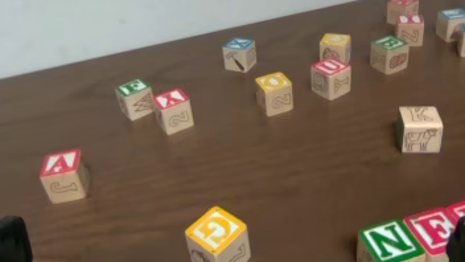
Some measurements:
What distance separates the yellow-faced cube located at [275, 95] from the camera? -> I'd estimate 42.3cm.
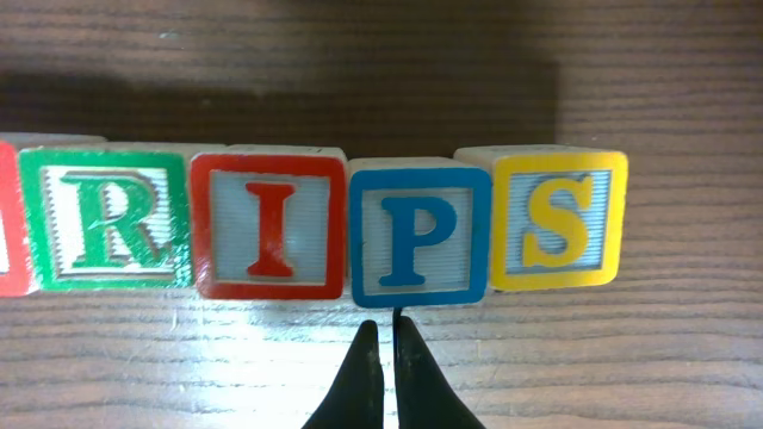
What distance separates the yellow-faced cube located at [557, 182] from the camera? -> I'd estimate 8.1cm.
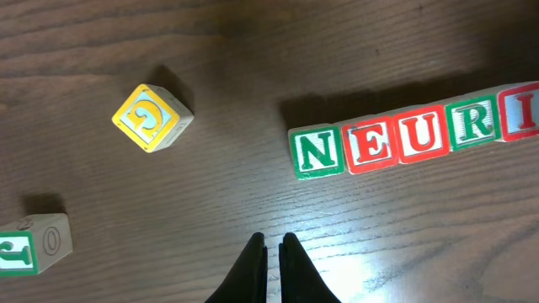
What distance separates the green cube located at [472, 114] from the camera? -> I'd estimate 15.5cm.
